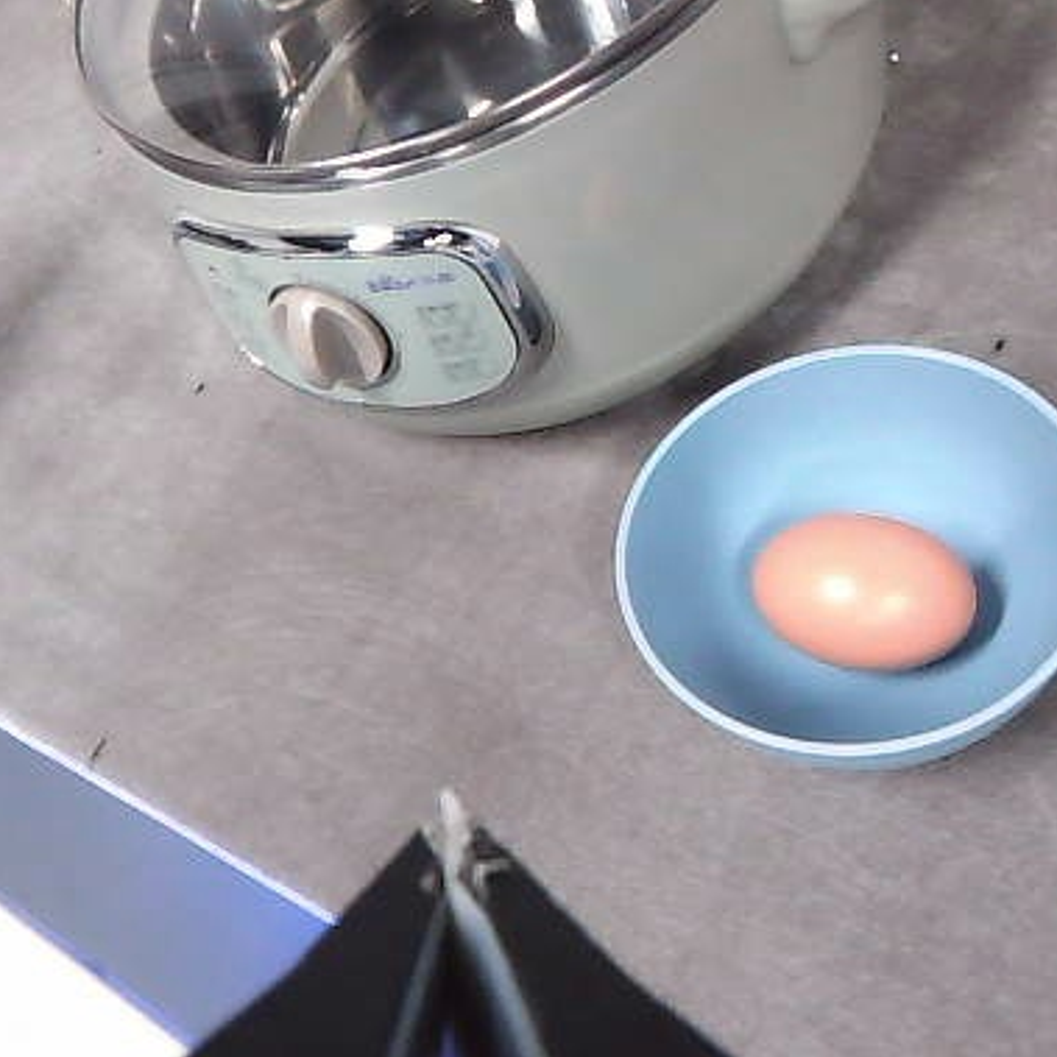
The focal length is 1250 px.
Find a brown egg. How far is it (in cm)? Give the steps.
Position in the image: (865, 589)
Endpoints: (751, 592), (977, 592)
Size in the image = 977 − 751 = 226 px
Real size ≈ 5.8 cm
Depth = focal length × real size / size in the image = 1250 × 5.8 / 226 = 32.1 cm
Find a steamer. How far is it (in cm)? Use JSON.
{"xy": [656, 202], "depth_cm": 34.7}
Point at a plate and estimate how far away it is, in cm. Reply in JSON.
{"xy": [715, 634], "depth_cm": 36.0}
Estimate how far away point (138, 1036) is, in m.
0.393
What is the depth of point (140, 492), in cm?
49.6
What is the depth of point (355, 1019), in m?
0.089
